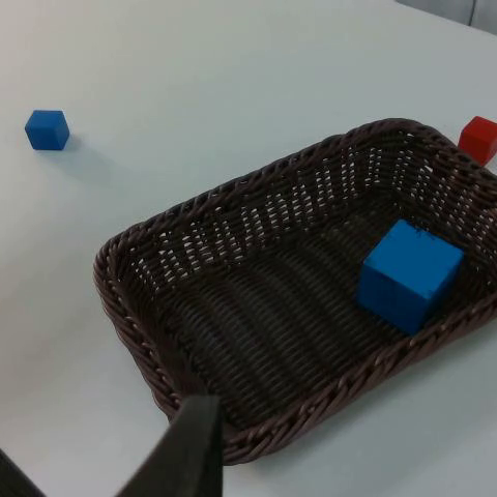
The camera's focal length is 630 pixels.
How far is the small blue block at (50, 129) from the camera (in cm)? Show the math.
Actual span ≈ 4.1 cm
Opposite edges: (25, 129), (68, 129)
Apparent span = 68 - 25 = 43 px
Depth = focal length × actual span / apparent span = 630 × 4.1 / 43 = 60.1 cm
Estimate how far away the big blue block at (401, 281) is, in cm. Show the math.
Actual span ≈ 6.8 cm
Opposite edges: (380, 315), (431, 234)
Apparent span = √((431 - 380)² + (315 - 234)²) = 96 px
Depth = focal length × actual span / apparent span = 630 × 6.8 / 96 = 44.6 cm
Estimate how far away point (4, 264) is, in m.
0.53
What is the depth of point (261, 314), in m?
0.47
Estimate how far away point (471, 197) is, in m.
0.49
